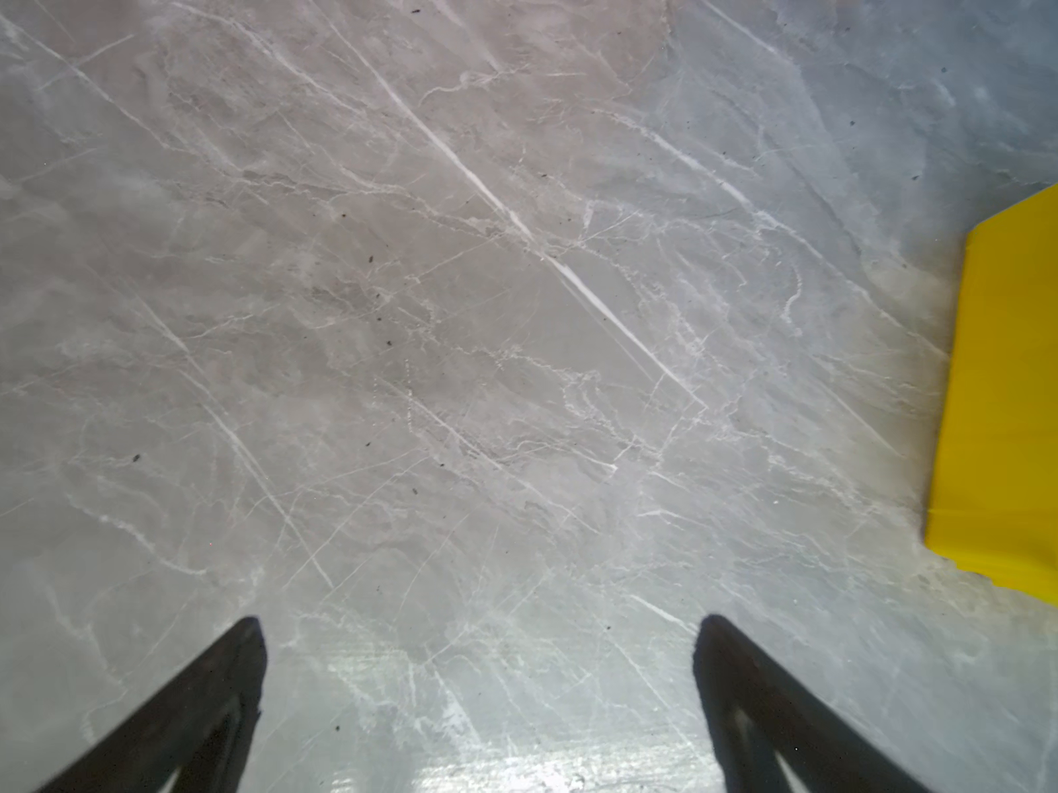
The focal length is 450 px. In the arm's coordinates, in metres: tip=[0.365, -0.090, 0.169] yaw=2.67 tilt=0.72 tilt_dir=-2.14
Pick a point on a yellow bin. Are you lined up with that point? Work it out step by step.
Yellow bin: at (999, 519)
Spot straight below the gripper: (457, 562)
Offset right in the picture ≈ 0.283 m
Offset up in the picture ≈ 0.020 m
Picture right, in the arm's axes = (cos(yaw), sin(yaw)) = (cos(2.67), sin(2.67)) = (-0.891, 0.454)
Picture up, in the arm's axes = (-sin(yaw), cos(yaw)) = (-0.454, -0.891)
Move = offset right * picture right + offset up * picture up = 0.283 * (-0.891, 0.454) + 0.020 * (-0.454, -0.891) = (-0.261, 0.111) m
Goal = tip + move = (0.365, -0.090) + (-0.261, 0.111) = (0.104, 0.021) m
Distance to move = sqrt((-0.261)^2 + 0.111^2) = 0.284 m
Lined up (within 0.02 m)? 0.284 >= 0.02, so no
